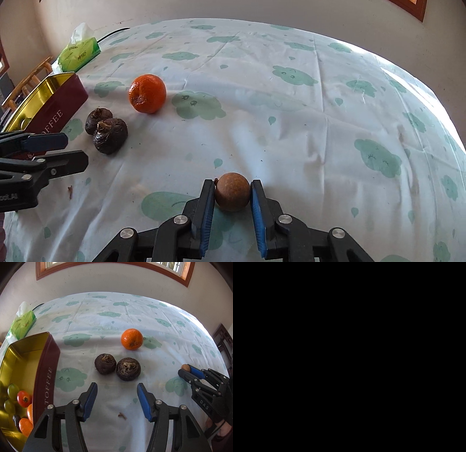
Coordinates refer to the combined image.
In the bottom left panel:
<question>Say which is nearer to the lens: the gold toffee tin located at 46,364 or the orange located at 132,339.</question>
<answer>The gold toffee tin is nearer the lens.</answer>
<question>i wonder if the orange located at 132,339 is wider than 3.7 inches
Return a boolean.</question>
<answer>False</answer>
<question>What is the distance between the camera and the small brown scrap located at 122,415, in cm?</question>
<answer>About 11.5 centimetres from the camera.</answer>
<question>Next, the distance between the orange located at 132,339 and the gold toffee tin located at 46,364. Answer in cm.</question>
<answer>It's about 15.0 centimetres.</answer>
